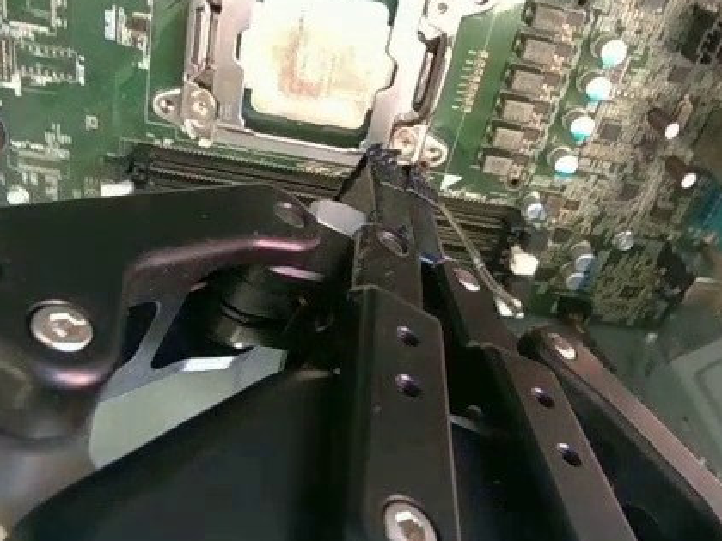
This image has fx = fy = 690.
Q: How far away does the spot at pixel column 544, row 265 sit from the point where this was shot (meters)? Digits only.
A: 0.270
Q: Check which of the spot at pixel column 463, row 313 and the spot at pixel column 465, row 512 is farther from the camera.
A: spot at pixel column 463, row 313
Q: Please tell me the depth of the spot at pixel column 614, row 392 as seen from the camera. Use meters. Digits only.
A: 0.114
